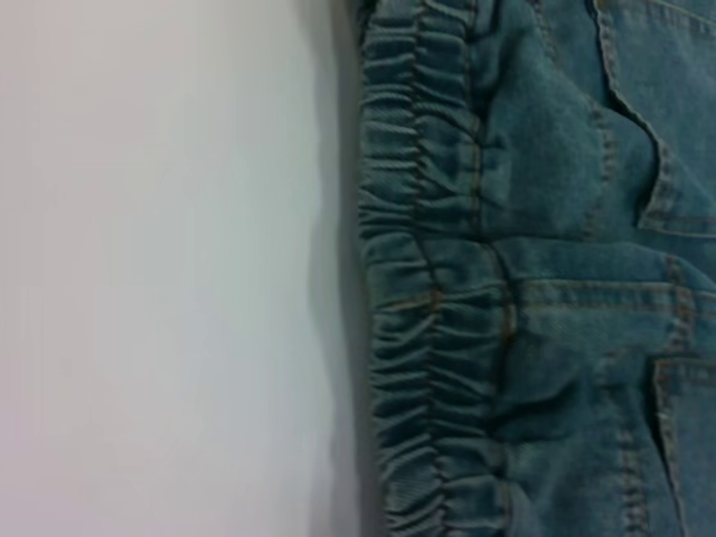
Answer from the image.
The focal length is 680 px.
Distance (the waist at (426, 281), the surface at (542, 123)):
3 in
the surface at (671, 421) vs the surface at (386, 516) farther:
the surface at (671, 421)
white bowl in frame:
no
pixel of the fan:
not visible
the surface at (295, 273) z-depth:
8 in
